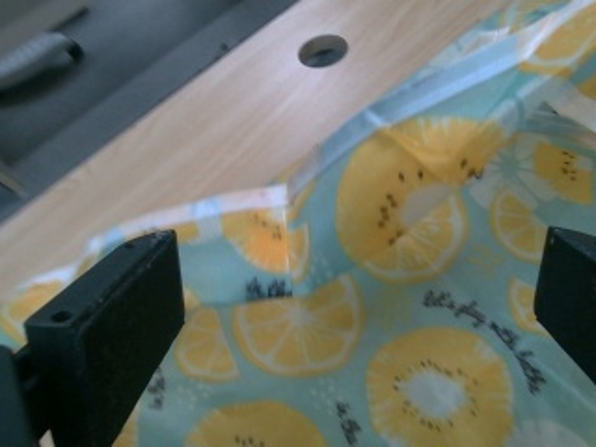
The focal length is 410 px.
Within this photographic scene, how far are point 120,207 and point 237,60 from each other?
18.8cm

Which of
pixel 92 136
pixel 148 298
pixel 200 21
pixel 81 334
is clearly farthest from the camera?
pixel 200 21

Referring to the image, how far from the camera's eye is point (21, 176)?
131.5 centimetres

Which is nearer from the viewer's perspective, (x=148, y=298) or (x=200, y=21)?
(x=148, y=298)

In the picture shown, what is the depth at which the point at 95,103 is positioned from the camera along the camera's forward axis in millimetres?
1416

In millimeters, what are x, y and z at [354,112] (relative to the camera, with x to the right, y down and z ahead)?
(48, -94, 340)

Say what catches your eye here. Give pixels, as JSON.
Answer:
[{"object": "cloth", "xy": [406, 280]}]

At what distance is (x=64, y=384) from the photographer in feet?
0.20

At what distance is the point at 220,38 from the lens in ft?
4.74

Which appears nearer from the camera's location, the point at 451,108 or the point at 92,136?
the point at 451,108

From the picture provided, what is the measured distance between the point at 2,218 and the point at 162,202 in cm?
116.1

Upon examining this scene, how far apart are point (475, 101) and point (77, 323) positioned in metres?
0.10

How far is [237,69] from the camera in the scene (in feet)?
1.33

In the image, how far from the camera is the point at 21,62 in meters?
1.49

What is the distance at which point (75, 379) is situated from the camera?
0.203ft

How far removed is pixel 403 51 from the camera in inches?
14.36

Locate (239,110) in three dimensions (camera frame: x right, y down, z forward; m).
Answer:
(-0.053, -0.103, 0.374)

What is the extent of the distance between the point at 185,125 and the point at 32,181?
1.16 m
